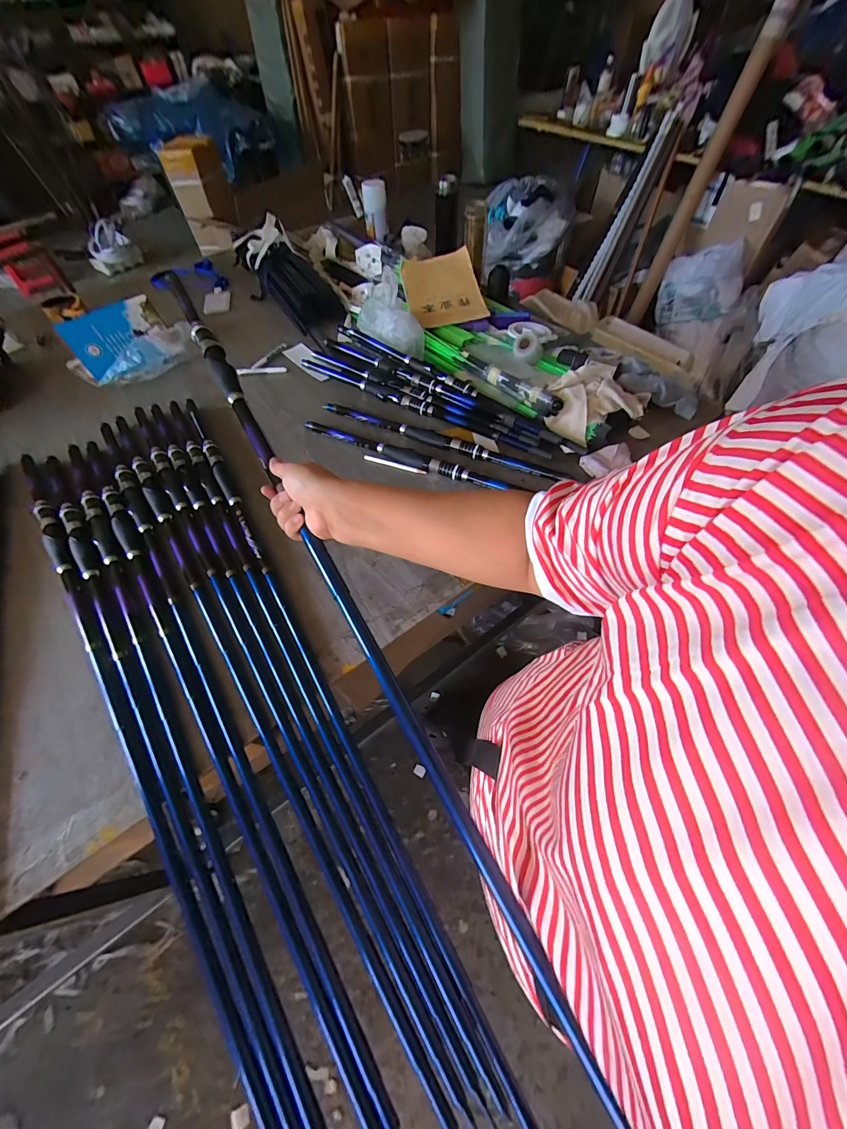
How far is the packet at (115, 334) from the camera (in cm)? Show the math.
Edges: (67, 364), (186, 325)
Actual size: about 29.6 cm
Apparent size = sqrt((186 - 67)^2 + (364 - 325)^2) = 125 px
Focal length: about 380 px
Depth = focal length * actual size / apparent size = 380 * 29.6 / 125 = 90.0 cm
